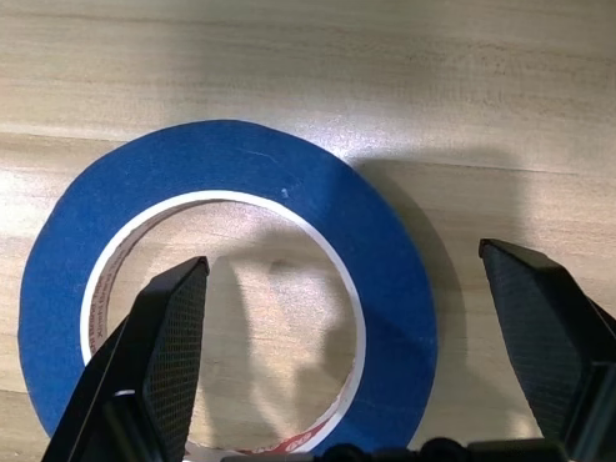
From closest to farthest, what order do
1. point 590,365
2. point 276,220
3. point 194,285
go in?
point 590,365 → point 194,285 → point 276,220

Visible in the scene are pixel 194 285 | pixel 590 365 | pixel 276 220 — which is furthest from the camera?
pixel 276 220

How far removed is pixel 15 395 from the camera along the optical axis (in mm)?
179

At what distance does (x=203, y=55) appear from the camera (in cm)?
16.9

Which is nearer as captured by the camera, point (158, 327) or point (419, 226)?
point (158, 327)

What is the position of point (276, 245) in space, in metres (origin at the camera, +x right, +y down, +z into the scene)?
(-0.011, 0.005, 0.172)

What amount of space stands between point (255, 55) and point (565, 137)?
10.7 cm

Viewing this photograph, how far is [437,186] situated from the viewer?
0.542 feet

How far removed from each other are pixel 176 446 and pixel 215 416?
0.08 meters

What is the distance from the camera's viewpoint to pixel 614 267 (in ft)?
0.53

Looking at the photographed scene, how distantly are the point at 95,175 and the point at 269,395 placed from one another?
0.312 ft

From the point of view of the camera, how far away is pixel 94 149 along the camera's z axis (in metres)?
0.17

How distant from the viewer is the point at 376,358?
0.501 feet

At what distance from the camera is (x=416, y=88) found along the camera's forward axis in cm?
16.5

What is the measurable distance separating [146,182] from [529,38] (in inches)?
5.29

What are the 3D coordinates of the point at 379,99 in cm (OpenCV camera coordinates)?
(2.4, -4.4, 16.6)

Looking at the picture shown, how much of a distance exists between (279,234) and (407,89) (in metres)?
0.07

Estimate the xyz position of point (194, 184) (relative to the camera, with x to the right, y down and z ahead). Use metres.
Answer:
(-0.037, -0.015, 0.160)

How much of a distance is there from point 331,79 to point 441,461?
0.431ft

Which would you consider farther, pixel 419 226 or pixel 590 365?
pixel 419 226

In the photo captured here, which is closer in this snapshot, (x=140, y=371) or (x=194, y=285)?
(x=140, y=371)

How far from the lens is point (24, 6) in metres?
0.17

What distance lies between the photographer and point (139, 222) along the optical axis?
16.2 cm
